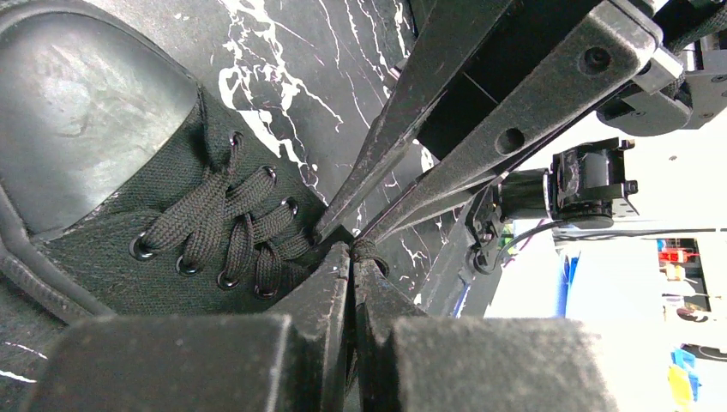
[request] Need depth of the point at x=229, y=221 from the camera.
[reply] It's 13.2 cm away.
[request] How far from the camera would you say the point at x=438, y=248 is?
[reply] Close to 34.9 cm.
[request] From the camera, how far is the point at x=380, y=93?
[reply] Approximately 29.0 cm.
[request] Could you estimate how far the point at x=138, y=309 is from the camera?
[reply] Looks like 11.8 cm.
[request] Q: distance between the point at x=229, y=221 and the point at x=438, y=248?
[reply] roughly 25.1 cm
[request] Give me the range from the camera to the point at x=271, y=190.
[reply] That's 14.0 cm.
